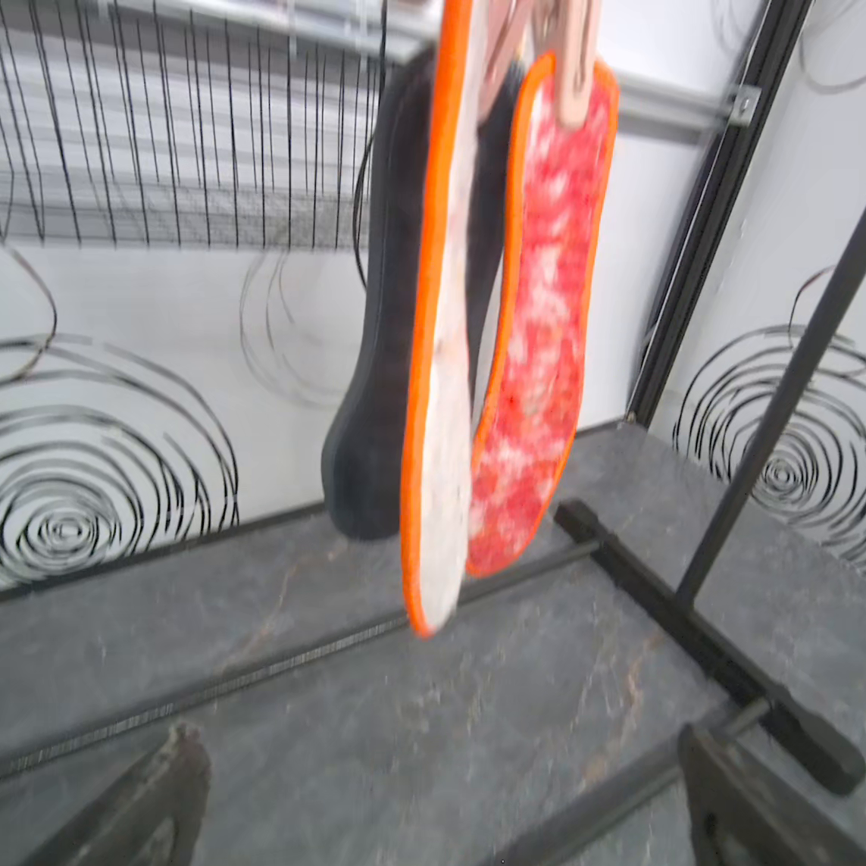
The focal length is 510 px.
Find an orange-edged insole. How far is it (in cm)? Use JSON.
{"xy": [560, 159], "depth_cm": 19.4}
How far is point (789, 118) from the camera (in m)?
0.585
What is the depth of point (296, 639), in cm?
41.5
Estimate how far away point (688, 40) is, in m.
0.544
